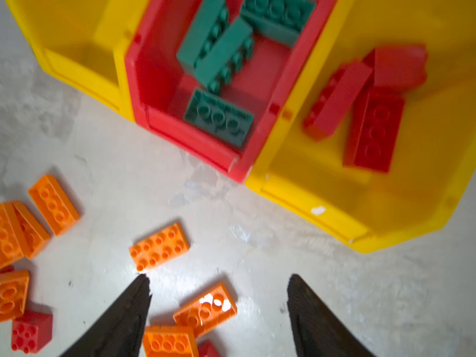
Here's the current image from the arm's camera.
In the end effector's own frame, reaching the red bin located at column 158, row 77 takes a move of 5.2 cm to the left, 8.0 cm up and 14.1 cm forward.
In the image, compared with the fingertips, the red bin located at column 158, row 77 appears higher.
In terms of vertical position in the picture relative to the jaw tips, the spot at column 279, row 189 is further up.
